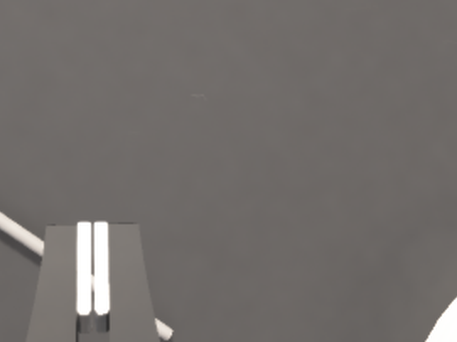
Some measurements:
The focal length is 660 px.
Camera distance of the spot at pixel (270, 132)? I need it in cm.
approx. 19.3cm
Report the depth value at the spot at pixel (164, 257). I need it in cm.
approx. 19.2cm
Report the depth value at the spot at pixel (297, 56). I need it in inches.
approx. 7.4in
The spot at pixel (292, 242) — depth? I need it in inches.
approx. 8.0in
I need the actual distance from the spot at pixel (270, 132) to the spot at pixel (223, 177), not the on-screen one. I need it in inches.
approx. 0.7in
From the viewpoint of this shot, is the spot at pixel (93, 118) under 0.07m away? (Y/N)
N
